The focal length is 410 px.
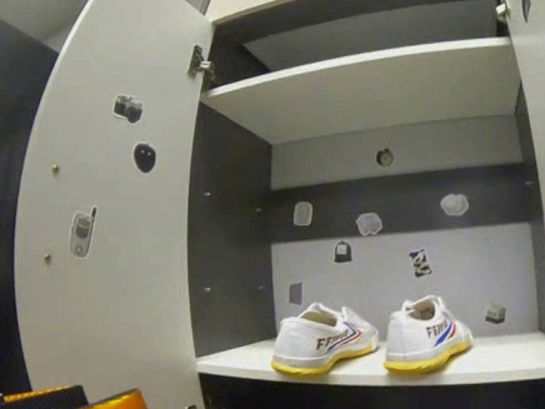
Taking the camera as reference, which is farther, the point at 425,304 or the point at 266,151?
the point at 266,151

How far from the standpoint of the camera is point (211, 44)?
0.654 m

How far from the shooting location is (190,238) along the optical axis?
606 mm

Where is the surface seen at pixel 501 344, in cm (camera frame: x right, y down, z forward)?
(32.1, 23.4, 47.7)

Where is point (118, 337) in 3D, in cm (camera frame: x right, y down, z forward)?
(-20.3, 17.2, 44.7)

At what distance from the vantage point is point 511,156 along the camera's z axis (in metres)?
0.610

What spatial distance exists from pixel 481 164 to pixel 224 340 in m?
0.568

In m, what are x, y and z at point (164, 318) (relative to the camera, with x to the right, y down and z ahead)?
(-0.160, 0.170, 0.528)

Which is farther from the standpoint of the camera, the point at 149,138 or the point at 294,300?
the point at 294,300

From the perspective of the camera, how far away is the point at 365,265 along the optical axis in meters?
0.709

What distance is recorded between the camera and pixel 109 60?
0.458m

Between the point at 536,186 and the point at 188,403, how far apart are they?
2.034ft

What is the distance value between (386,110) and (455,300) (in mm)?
400

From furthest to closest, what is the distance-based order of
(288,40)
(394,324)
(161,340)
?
(288,40) → (161,340) → (394,324)

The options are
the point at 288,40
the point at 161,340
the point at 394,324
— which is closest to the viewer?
the point at 394,324

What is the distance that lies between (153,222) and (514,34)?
53.9 cm

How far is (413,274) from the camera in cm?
66.1

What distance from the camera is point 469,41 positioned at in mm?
451

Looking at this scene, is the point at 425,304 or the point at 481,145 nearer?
the point at 425,304

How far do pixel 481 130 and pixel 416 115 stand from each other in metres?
0.125

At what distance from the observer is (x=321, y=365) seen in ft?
1.470

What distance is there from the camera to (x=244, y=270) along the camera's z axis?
2.371 ft

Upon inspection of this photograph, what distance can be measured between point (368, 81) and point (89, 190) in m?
0.424
